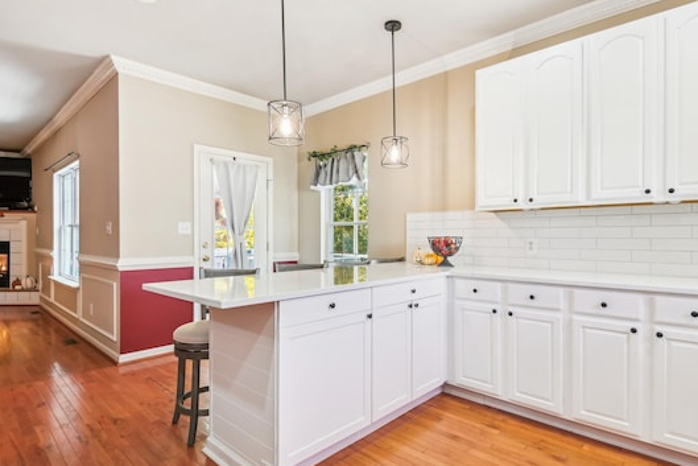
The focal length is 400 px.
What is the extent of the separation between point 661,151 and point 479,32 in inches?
64.0

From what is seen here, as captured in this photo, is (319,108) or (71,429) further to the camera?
(319,108)

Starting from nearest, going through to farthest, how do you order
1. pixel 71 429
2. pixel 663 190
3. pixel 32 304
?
pixel 663 190 < pixel 71 429 < pixel 32 304

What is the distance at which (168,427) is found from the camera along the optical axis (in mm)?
2563

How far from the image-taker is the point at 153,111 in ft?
12.9

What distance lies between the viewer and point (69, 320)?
5.30 m

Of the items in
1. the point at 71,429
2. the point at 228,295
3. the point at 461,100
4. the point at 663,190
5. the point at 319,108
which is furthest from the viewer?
the point at 319,108

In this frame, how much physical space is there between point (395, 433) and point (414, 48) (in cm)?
297

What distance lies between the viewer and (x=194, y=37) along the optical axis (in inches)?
128

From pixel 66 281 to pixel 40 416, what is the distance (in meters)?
3.09

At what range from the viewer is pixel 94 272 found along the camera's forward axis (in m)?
4.41

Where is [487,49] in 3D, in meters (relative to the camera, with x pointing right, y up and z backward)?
(1.16, 1.53, -3.20)

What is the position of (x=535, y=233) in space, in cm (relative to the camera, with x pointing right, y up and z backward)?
(142, 0, -293)

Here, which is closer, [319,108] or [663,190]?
[663,190]

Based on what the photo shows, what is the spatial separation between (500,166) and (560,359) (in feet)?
4.43

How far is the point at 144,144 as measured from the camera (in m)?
3.88

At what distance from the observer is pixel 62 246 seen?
235 inches

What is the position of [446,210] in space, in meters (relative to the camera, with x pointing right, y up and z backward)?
(0.89, 0.20, -3.51)

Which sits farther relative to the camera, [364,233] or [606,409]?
[364,233]

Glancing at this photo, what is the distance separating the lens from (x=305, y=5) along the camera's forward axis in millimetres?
2766

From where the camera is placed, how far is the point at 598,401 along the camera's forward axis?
218 cm

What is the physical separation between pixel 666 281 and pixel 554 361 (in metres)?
0.76

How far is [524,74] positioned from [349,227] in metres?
2.51
